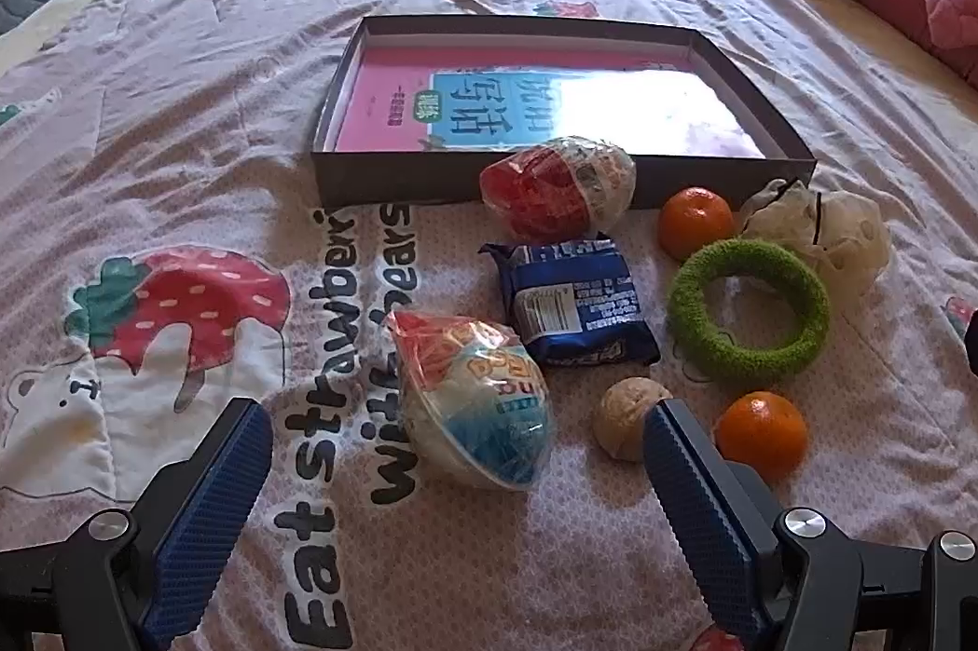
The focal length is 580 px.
Is the shallow dark box or is the blue-and-orange wrapped egg toy at column 477, row 402 the farther one from the camera?
The shallow dark box.
Which is closest to the camera between the red-and-white wrapped egg toy at column 557, row 188 and the strawberry-print quilt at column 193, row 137?
The red-and-white wrapped egg toy.
Depth-wise, the blue snack packet or the walnut: which comes first?
The walnut.
